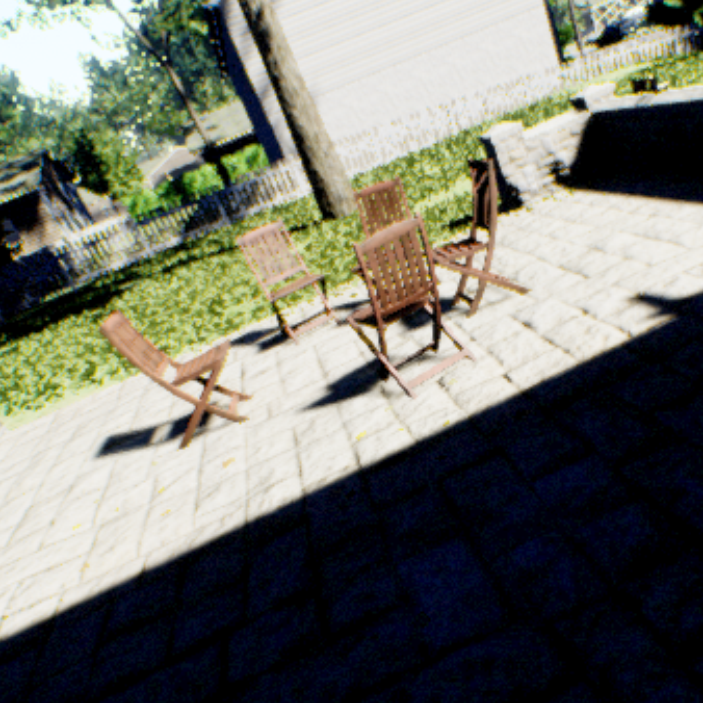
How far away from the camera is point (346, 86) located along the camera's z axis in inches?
919

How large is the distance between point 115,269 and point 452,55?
43.5 feet

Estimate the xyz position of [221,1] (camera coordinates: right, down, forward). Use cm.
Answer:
(-373, -1051, 2230)

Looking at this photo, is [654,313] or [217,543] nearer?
[217,543]

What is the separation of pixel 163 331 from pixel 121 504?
595cm

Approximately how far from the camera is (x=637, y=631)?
2.11 m

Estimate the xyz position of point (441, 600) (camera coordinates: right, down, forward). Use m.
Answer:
(0.38, 1.05, 2.69)

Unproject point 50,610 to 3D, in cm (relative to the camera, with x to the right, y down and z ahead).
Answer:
(-174, 155, 409)

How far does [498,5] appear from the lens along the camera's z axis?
2330cm

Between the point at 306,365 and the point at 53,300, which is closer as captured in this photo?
the point at 306,365

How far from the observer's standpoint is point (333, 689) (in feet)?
8.21

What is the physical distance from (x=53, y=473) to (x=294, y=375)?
94.5 inches

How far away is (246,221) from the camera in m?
22.6

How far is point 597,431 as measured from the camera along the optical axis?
3320mm

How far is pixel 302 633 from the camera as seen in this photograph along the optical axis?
289cm

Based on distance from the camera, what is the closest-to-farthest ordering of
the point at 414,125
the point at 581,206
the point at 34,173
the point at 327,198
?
the point at 581,206, the point at 327,198, the point at 414,125, the point at 34,173

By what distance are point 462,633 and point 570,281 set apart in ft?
12.3

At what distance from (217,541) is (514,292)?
3.35 metres

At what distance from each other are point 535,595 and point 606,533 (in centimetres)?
42

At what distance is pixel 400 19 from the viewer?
2305cm

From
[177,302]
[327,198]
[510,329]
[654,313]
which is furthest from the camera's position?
[327,198]

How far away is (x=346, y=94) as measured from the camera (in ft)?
76.8

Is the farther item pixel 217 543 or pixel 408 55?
pixel 408 55
